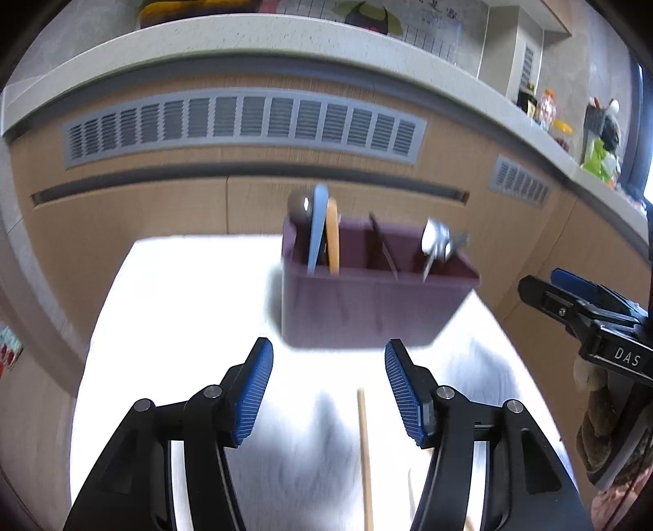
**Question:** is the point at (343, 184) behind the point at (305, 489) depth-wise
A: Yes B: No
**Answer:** A

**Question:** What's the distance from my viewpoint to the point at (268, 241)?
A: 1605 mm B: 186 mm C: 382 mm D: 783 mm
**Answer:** C

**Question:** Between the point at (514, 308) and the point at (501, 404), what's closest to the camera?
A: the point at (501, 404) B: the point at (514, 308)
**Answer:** A

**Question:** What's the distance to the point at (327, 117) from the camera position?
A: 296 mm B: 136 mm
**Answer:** A

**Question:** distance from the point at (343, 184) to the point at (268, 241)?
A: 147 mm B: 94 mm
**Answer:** A

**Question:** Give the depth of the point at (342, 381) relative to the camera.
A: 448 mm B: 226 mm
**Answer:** B

